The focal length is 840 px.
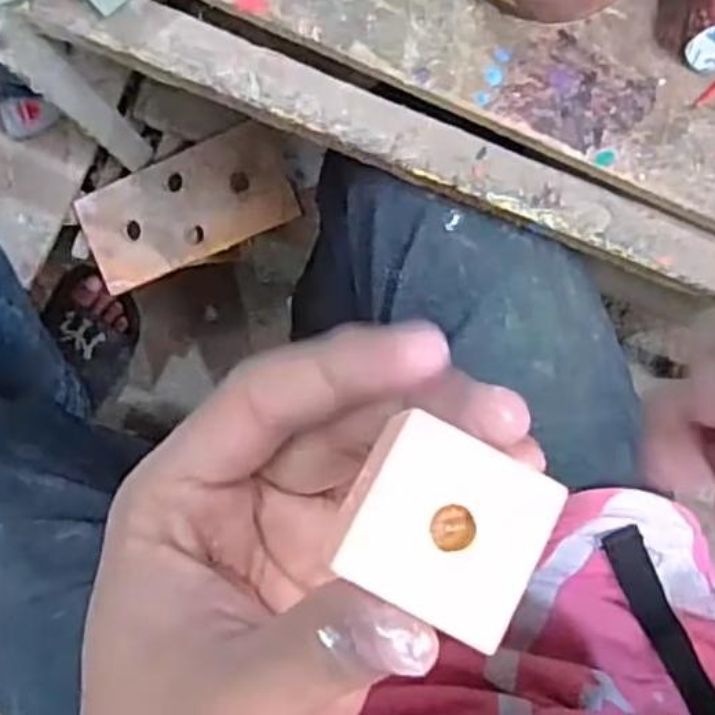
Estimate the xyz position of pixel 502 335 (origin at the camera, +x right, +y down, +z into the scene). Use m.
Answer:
(0.081, -0.012, 0.456)

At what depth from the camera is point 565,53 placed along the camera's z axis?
42.1 cm

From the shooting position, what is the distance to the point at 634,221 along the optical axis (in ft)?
1.45

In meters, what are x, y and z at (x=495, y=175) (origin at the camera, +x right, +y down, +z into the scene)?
(0.075, -0.097, 0.440)

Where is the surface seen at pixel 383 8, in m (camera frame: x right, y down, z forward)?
(0.015, -0.178, 0.423)

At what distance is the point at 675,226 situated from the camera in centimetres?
43.9

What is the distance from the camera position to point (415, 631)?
5.32 inches

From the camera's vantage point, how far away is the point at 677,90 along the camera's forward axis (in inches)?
16.53

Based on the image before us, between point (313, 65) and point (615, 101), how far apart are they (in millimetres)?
158

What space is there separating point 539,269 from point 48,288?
0.76m

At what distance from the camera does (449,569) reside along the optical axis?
0.449 ft

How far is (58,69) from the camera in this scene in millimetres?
528

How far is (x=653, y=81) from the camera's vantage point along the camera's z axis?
16.54 inches

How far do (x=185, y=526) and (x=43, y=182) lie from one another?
65.3 cm

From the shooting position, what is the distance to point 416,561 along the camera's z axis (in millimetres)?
137

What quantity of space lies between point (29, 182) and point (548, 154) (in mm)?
515
